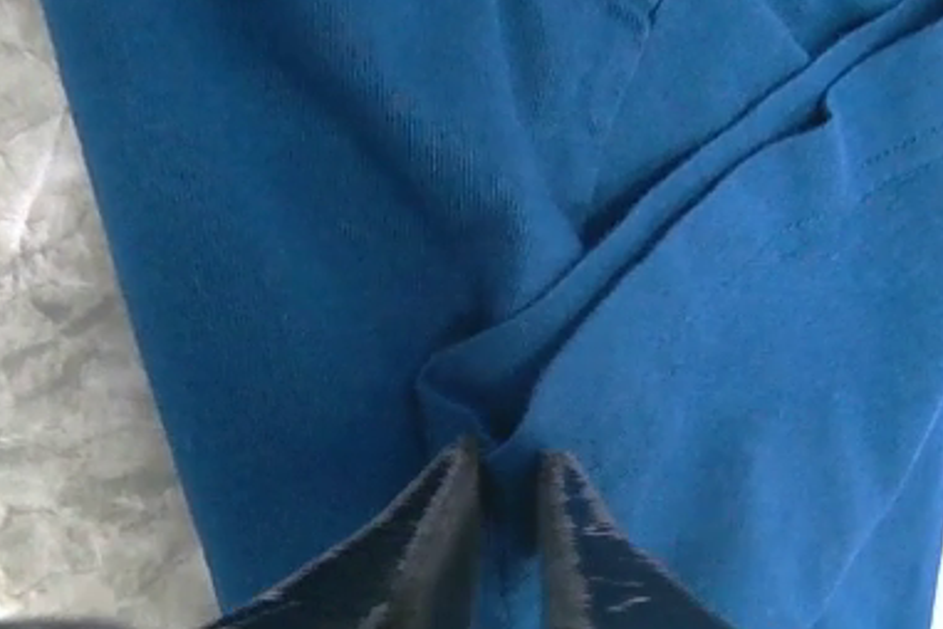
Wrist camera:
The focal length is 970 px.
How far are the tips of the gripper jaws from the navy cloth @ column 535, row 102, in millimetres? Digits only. 58
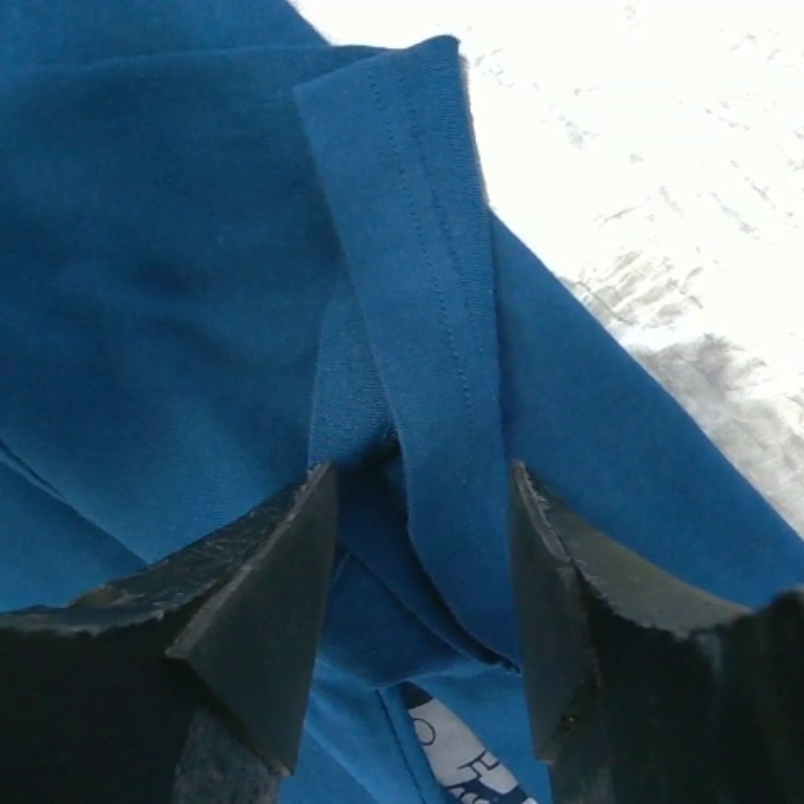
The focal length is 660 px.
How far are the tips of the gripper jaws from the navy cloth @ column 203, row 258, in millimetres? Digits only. 82
